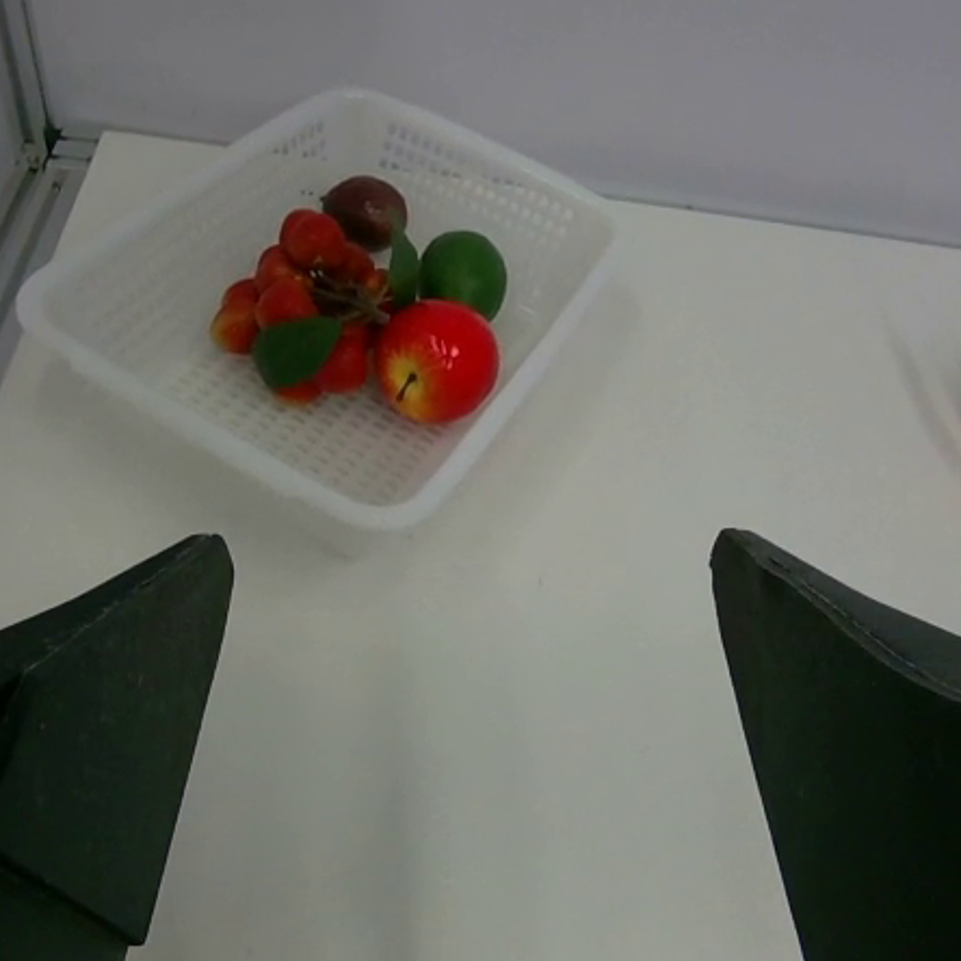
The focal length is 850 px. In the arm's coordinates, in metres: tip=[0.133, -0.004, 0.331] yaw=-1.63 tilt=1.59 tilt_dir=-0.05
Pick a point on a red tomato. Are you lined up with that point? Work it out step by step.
Red tomato: at (436, 358)
Going straight down, the gripper lands at: (345, 937)
Gap right in the picture ≈ 0.020 m
Gap up in the picture ≈ 0.307 m
Picture right, in the arm's axes = (cos(yaw), sin(yaw)) = (cos(-1.63), sin(-1.63)) = (-0.059, -0.998)
Picture up, in the arm's axes = (-sin(yaw), cos(yaw)) = (0.998, -0.059)
Move = gap right × picture right + gap up × picture up = 0.020 × (-0.059, -0.998) + 0.307 × (0.998, -0.059) = (0.305, -0.038) m
Target = tip + move = (0.133, -0.004) + (0.305, -0.038) = (0.438, -0.042) m
Distance to move = √(0.305² + (-0.038)²) = 0.307 m
Lined up (within 0.02 m)? 0.307 ≥ 0.02, so no
